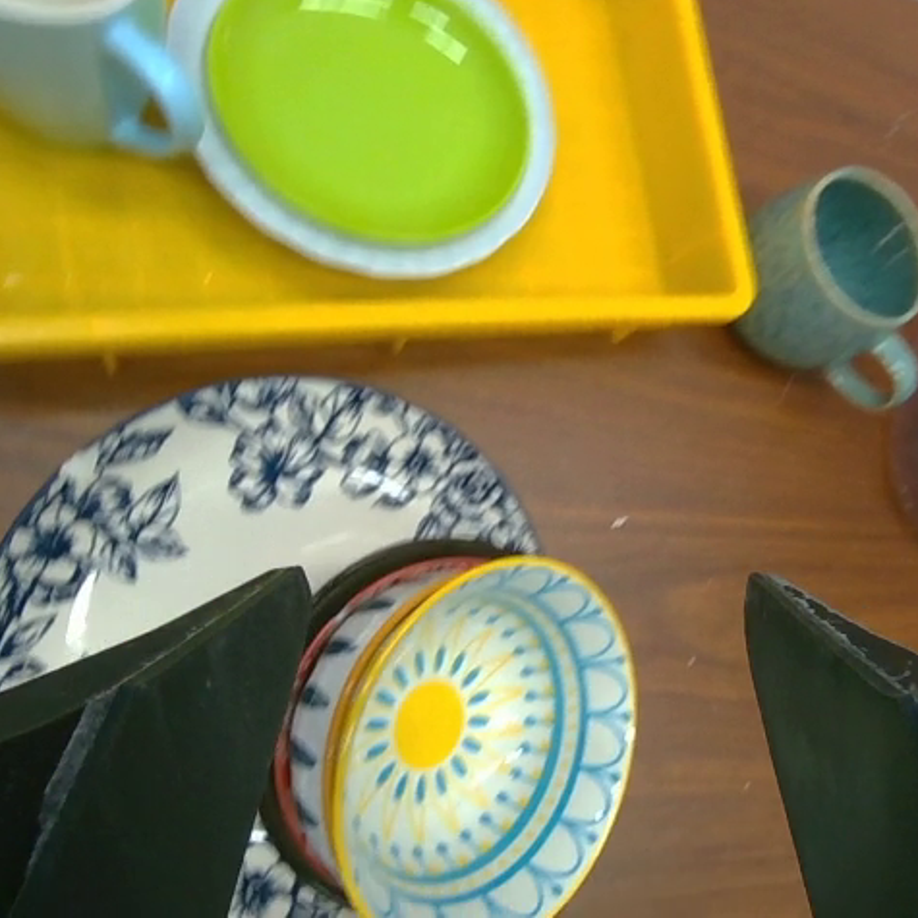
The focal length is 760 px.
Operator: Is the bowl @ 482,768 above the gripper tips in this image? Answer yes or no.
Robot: No
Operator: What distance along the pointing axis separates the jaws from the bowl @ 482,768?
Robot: Roughly 20 millimeters
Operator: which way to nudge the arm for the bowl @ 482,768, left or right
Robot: Left
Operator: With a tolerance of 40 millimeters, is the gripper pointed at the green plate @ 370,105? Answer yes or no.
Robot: No
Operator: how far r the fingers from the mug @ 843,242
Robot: Roughly 403 millimeters
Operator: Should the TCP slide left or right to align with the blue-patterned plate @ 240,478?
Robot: Left
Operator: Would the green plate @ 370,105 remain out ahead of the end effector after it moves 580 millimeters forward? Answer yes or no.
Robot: No
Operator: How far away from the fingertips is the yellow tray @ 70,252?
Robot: Roughly 297 millimeters
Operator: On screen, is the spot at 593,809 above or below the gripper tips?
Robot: Below
